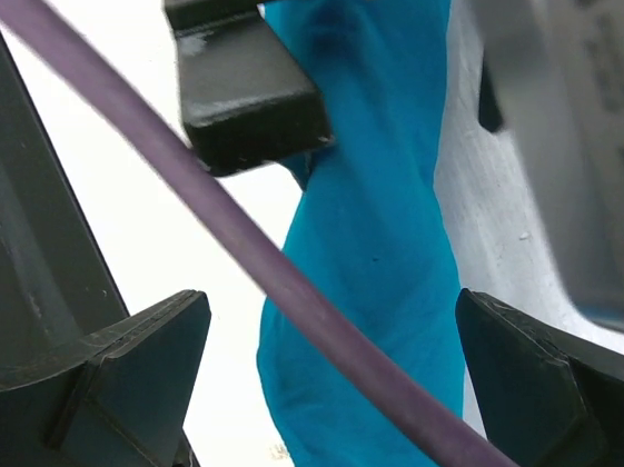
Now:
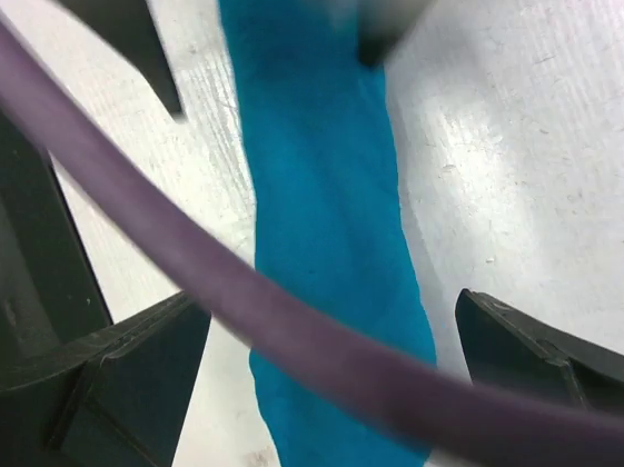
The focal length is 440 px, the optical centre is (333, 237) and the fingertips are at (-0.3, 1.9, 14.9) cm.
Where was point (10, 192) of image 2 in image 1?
[23, 186]
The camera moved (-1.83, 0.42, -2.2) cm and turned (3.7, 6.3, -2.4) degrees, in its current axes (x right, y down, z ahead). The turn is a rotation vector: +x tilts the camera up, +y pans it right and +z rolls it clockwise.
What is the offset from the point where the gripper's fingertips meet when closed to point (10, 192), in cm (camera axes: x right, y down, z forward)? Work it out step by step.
In image 1: (23, 186)
Lens distortion: small
Without the rotation = (23, 186) rotated by (-3.7, -6.3, 2.4) degrees = (-51, 196)
Disparity in x = -51 - 10 = -61 px
Pixels from centre = -51 - 333 = -384 px
Depth = (focal length · move right - pixels from centre · move ahead) / disparity = (440 · (-1.83) - (-384) · (-2.2)) / (-61) = (-805.2 - 844.8) / (-61) = -1650 / (-61) = 27.0 cm
Right of the camera ≈ -20.1 cm
Down from the camera ≈ -2.8 cm
Offset = (right, down, depth) - fingertips = (-20.1, -2.8, 27.0) - (-0.3, 1.9, 14.9) = (-19.8, -4.7, 12.1) cm
Would closing now pinch that exact spot? no
